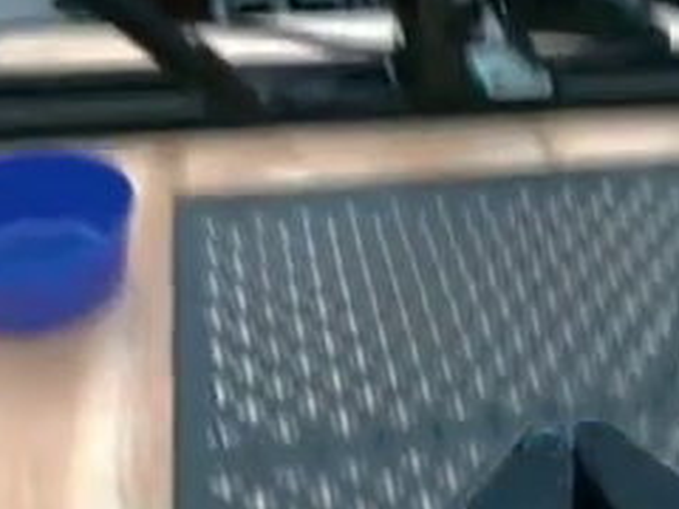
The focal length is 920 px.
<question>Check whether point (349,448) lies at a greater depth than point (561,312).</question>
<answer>no</answer>
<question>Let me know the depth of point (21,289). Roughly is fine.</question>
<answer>Maybe 18 inches.</answer>
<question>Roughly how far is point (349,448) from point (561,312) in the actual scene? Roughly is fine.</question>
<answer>Roughly 3 inches.</answer>
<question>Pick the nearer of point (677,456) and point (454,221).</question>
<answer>The closer one is point (677,456).</answer>
